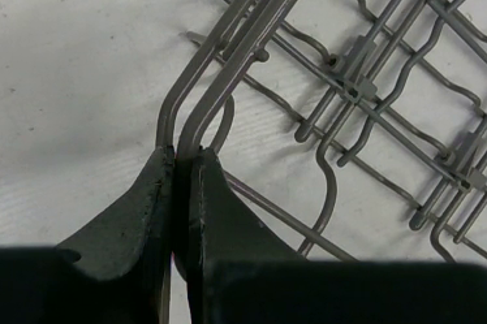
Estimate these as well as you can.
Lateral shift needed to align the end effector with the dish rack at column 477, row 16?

right: 141 mm

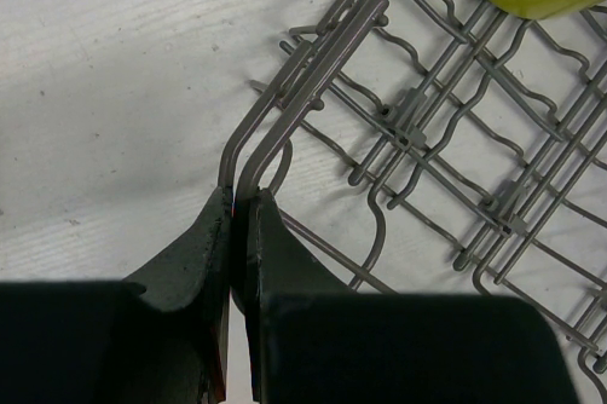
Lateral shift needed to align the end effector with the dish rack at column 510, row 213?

right: 145 mm

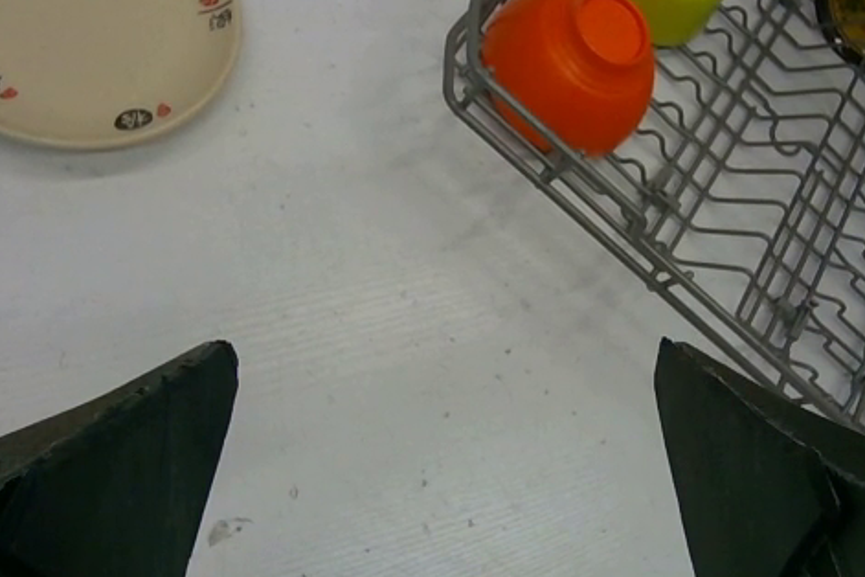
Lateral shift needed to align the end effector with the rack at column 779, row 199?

right: 223 mm

